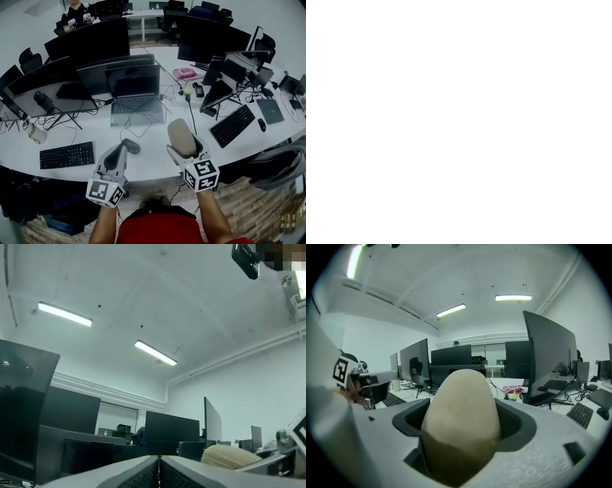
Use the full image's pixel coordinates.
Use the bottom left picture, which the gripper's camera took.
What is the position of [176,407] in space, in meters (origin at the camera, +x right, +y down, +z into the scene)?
(0.742, 1.290, 3.613)

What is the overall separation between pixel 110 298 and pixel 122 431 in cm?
286.1

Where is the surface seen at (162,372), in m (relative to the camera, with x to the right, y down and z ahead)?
(0.355, 0.215, 4.475)

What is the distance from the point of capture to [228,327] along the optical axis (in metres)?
2.631

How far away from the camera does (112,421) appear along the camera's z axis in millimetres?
3314

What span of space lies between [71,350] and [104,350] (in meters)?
1.004

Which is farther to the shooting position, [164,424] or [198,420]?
[198,420]

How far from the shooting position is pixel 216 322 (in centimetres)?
258.3

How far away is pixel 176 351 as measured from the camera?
3584 millimetres

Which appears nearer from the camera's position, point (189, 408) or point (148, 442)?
point (148, 442)

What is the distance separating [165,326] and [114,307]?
123.9 cm

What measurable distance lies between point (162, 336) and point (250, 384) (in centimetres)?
241.0

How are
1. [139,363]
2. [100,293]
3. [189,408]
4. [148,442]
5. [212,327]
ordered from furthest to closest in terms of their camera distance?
[139,363] > [189,408] > [212,327] > [100,293] > [148,442]

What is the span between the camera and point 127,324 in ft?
9.842

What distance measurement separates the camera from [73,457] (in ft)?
1.049

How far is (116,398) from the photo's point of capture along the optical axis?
133.11 inches

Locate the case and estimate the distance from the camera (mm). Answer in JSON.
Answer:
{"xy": [242, 455], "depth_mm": 151}

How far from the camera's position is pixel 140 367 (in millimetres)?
4185
